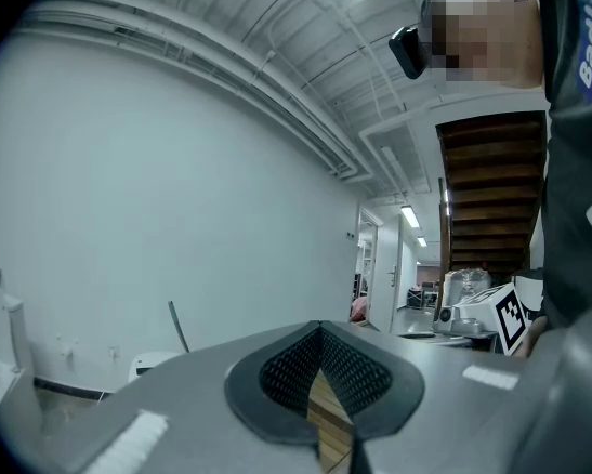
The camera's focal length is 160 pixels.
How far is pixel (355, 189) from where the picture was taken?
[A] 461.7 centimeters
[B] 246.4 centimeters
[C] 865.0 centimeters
[B]
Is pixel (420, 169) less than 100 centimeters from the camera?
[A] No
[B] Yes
[A]
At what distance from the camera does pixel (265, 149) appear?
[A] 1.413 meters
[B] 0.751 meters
[A]
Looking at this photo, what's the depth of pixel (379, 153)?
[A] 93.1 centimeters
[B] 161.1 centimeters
[B]
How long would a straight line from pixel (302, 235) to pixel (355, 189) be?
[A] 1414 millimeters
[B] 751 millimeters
[A]
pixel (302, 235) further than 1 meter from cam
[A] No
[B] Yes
[B]
